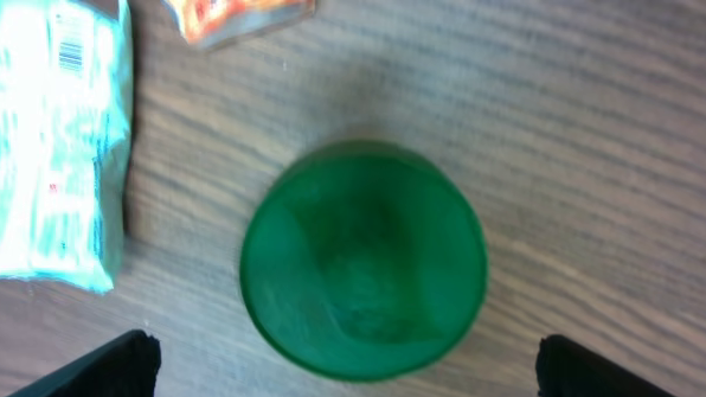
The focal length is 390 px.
### What three-part shift, in the hand's frame, reaches the small orange packet at x=214, y=21 (m)? A rough figure will do.
Left 0.05 m, up 0.08 m and forward 0.08 m

